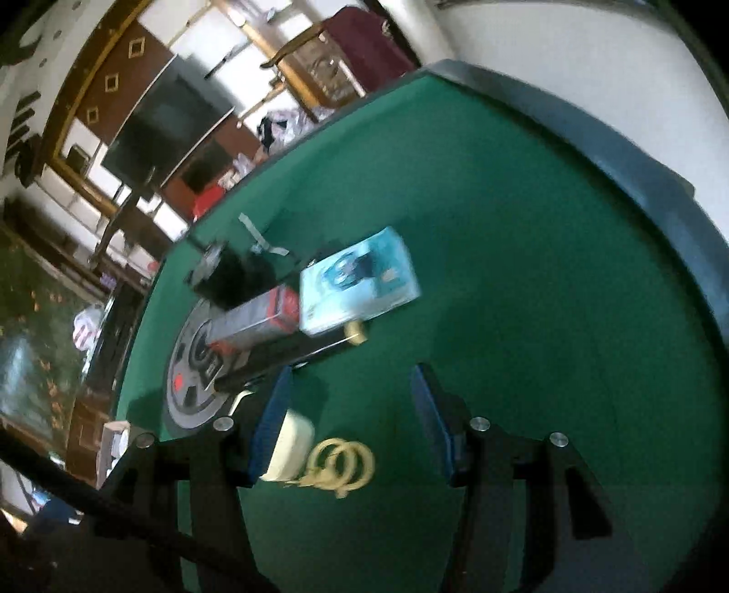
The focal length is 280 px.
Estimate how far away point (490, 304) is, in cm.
13.8
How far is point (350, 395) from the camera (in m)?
0.158
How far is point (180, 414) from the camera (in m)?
0.252
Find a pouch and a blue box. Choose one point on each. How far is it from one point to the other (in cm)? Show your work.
Pouch: pixel (292, 445), depth ≈ 14.3 cm
Blue box: pixel (360, 283), depth ≈ 17.3 cm
Offset in the image plane ≈ 10.1 cm
Depth offset = 17.3 - 14.3 = 3.0 cm
Distance = √(offset in the image plane² + depth offset²) = √(10.1² + 3.0²) = 10.5 cm
